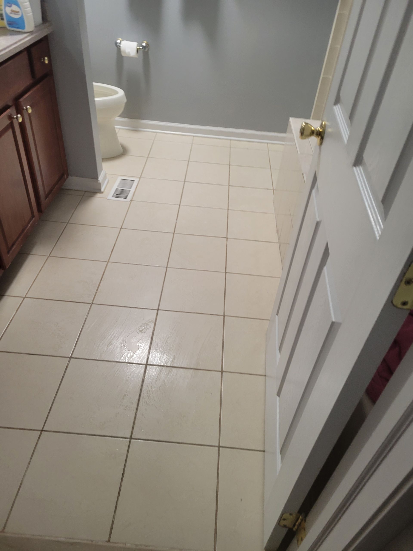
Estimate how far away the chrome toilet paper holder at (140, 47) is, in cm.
293.0
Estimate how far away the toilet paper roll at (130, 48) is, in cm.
286.9
